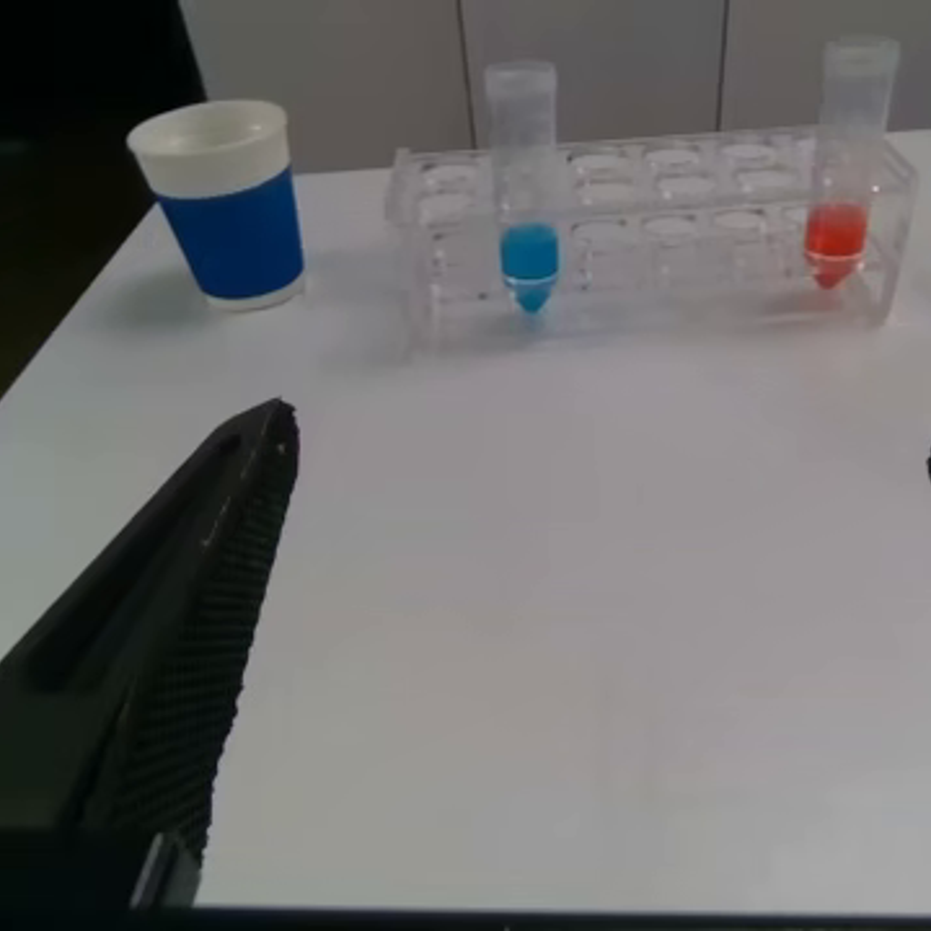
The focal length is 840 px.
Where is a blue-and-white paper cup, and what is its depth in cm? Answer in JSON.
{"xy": [215, 156], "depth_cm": 39.5}
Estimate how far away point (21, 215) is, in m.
2.584
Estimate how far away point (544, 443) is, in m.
0.356
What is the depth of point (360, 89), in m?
1.228
